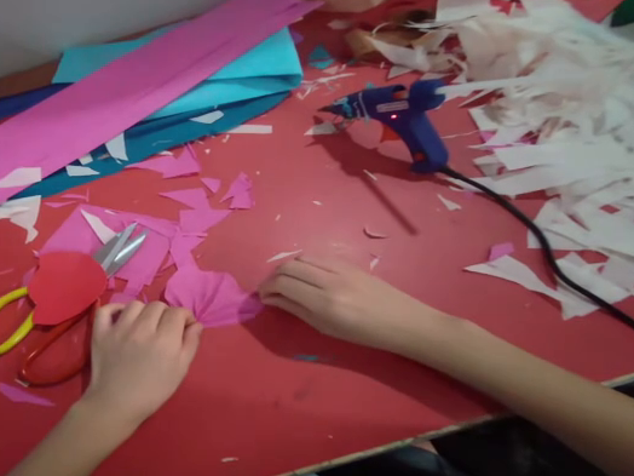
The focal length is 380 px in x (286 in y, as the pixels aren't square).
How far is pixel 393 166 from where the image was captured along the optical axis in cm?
45.9

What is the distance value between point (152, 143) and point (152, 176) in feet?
0.193

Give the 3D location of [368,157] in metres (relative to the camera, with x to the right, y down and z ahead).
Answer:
(0.045, -0.108, 0.459)

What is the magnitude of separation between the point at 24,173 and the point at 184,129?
0.635 feet

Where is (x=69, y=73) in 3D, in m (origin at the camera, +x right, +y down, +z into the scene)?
(-0.281, -0.271, 0.406)

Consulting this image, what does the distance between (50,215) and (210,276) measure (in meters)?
0.193

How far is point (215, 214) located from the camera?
1.235 feet

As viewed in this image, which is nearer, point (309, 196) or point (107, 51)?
point (309, 196)

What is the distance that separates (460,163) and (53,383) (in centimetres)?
47.5

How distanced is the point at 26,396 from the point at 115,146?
1.141 ft

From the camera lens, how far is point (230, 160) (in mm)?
417

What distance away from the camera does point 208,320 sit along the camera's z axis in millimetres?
315

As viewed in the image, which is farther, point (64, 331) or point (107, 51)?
point (107, 51)

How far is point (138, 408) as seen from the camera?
8.97 inches

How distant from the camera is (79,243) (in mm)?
319

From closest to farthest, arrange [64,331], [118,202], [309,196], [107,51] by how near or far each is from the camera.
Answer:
[64,331] → [118,202] → [309,196] → [107,51]

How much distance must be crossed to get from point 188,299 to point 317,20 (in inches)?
20.78

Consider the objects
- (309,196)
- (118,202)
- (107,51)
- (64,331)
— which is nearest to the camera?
(64,331)

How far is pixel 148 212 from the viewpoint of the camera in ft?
1.185

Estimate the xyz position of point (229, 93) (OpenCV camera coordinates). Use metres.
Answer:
(-0.094, -0.218, 0.448)

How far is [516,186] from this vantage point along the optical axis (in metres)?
0.465

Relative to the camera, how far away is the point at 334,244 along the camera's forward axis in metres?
0.389
